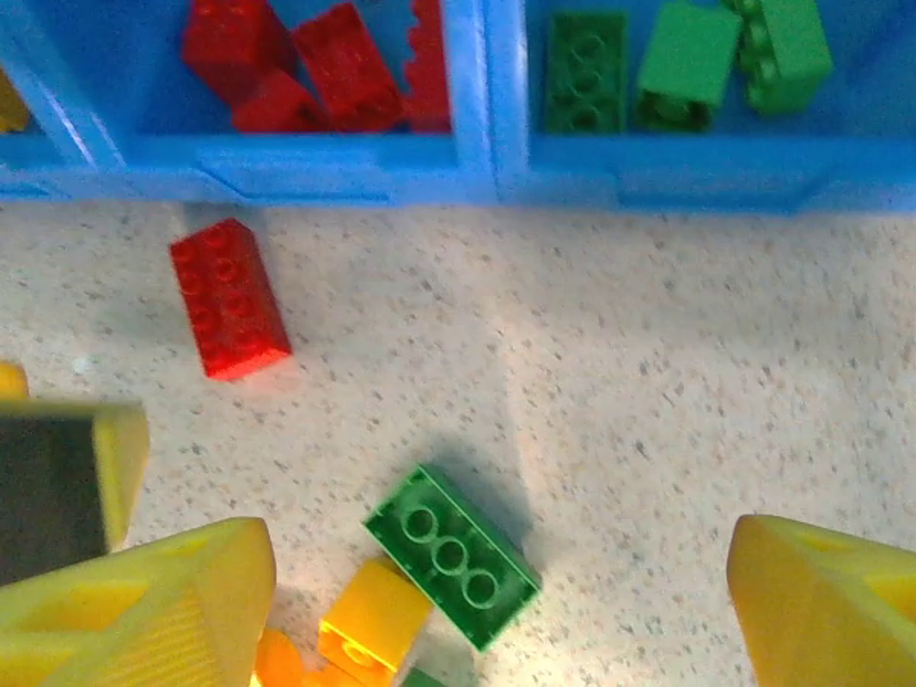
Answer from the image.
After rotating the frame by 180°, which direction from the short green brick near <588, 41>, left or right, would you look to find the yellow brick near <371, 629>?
Right
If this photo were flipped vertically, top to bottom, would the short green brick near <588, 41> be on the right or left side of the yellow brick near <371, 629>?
Right
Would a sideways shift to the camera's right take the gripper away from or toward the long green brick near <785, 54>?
Toward
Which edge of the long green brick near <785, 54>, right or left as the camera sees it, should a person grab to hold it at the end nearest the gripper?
Left
